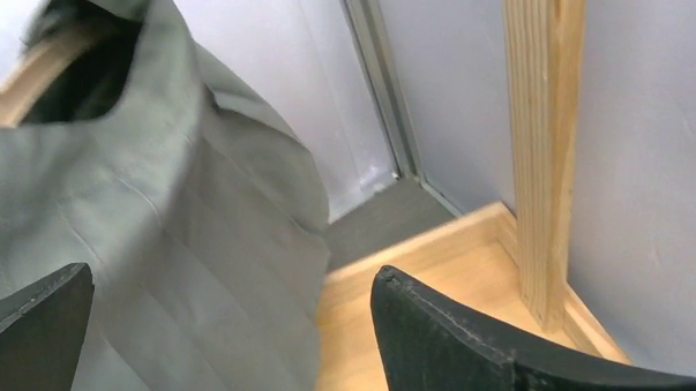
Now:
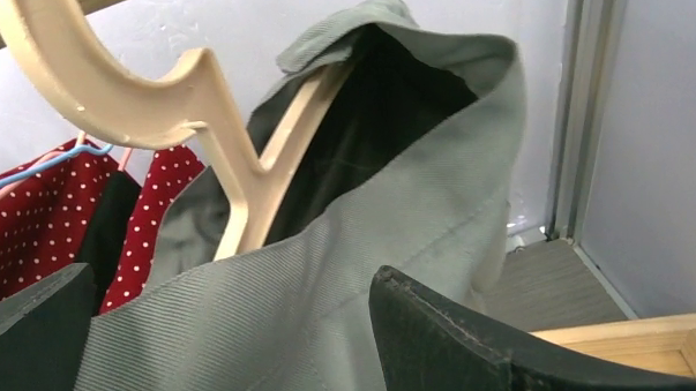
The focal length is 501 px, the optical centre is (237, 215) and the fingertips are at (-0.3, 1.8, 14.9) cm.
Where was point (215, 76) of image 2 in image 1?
out of view
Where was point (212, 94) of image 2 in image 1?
out of view
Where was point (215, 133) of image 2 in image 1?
out of view
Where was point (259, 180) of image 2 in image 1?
out of view
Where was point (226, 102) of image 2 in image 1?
out of view
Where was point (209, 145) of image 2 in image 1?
out of view
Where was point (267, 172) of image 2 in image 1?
[1, 95]
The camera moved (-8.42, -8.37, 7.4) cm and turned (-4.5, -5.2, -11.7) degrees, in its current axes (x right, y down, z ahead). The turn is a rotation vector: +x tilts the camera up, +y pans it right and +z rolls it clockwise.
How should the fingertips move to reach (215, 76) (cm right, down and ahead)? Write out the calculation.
In image 1: out of view, so can't triangulate
Estimated depth ≈ 14.1 cm
Right of the camera = (x - centre x) × depth / focal length = (215 - 237) × 14.1 / 501 = -0.6 cm
Down from the camera = (y - centre y) × depth / focal length = (76 - 215) × 14.1 / 501 = -3.9 cm
From the fingertips = (right, down, depth) - fingertips = (-0.6, -3.9, 14.1) - (-0.3, 1.8, 14.9) = (-0.3, -5.7, -0.8) cm
Between the fingers? no
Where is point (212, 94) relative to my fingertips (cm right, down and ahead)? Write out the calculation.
In image 1: out of view, so can't triangulate
Estimated depth ≈ 14.3 cm
Right of the camera = (x - centre x) × depth / focal length = (212 - 237) × 14.3 / 501 = -0.7 cm
Down from the camera = (y - centre y) × depth / focal length = (94 - 215) × 14.3 / 501 = -3.5 cm
From the fingertips = (right, down, depth) - fingertips = (-0.7, -3.5, 14.3) - (-0.3, 1.8, 14.9) = (-0.4, -5.3, -0.6) cm
Between the fingers? no
